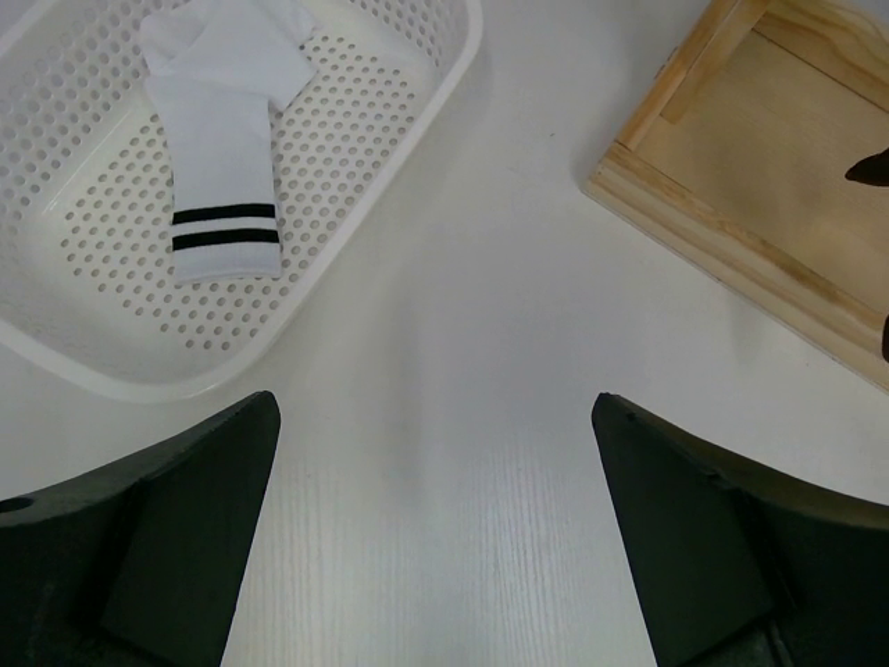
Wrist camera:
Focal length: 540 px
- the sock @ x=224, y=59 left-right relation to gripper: Left.
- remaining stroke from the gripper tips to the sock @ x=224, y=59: 0.331 m.
